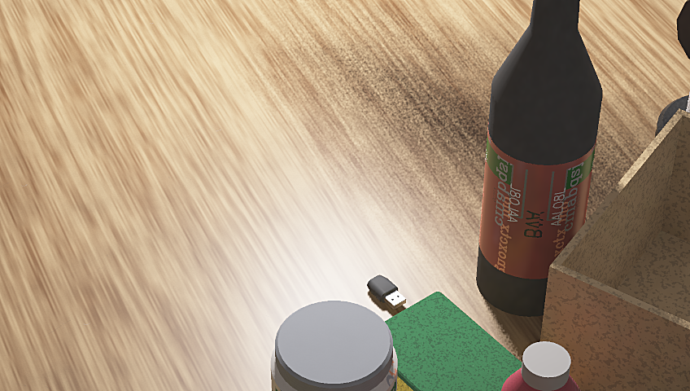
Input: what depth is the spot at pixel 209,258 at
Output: approx. 1.22 m
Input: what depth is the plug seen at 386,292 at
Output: approx. 1.17 m
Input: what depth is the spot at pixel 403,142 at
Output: approx. 1.32 m
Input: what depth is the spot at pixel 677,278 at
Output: approx. 1.20 m
